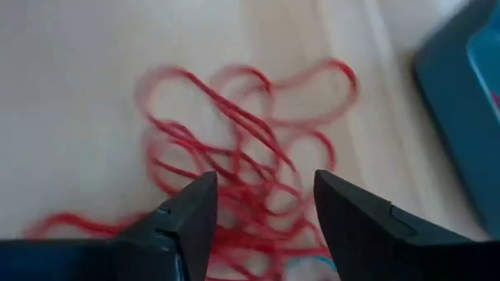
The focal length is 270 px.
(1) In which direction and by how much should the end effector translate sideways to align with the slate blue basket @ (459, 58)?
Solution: About 10.3 cm right, I think.
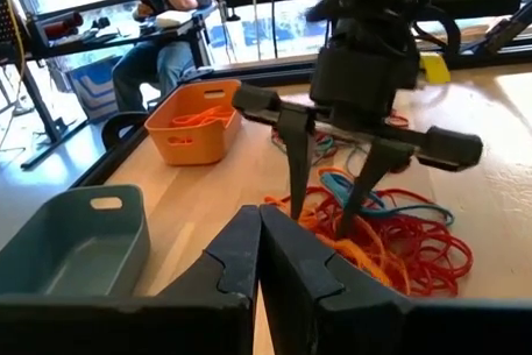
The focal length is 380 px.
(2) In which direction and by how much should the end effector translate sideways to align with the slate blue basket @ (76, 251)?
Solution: About 15.8 cm left, I think.
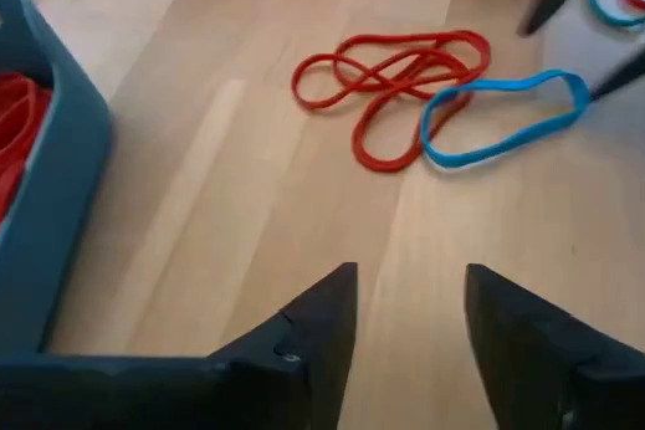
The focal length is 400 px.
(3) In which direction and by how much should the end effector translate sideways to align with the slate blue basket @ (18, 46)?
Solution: About 14.6 cm left, I think.
